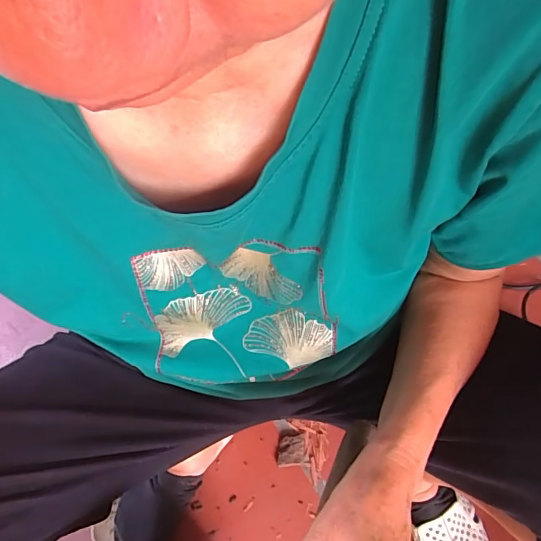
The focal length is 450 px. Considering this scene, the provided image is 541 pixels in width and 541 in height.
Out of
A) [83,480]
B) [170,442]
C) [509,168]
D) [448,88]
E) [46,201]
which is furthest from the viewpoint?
[170,442]

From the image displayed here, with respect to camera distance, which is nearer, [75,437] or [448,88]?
[448,88]

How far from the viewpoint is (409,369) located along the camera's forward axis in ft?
1.023

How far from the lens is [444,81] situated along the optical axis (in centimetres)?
18.5

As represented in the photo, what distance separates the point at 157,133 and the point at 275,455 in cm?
50.5

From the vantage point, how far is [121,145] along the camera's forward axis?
0.752 ft

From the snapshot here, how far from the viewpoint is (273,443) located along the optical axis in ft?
2.022

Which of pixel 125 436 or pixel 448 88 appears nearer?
pixel 448 88

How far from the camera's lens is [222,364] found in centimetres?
33.6

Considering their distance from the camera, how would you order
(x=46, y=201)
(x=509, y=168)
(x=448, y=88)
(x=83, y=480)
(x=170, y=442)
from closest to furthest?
(x=448, y=88), (x=509, y=168), (x=46, y=201), (x=83, y=480), (x=170, y=442)

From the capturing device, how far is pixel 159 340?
34.2 cm

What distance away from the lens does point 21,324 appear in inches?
31.36

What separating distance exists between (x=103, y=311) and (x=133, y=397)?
141mm

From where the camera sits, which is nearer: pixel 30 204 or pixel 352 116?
pixel 352 116

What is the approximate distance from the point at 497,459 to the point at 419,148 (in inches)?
9.17

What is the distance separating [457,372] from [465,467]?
0.243 ft

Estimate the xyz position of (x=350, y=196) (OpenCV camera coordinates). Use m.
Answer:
(0.041, -0.035, 0.227)

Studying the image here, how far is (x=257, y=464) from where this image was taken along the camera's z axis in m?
0.603

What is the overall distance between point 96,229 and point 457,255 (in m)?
0.227

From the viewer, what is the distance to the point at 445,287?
1.141ft

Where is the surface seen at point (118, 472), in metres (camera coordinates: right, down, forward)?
(-0.128, 0.175, 0.378)

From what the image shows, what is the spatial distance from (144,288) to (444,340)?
0.692ft

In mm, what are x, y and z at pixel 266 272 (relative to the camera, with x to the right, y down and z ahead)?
(-1, 4, 292)
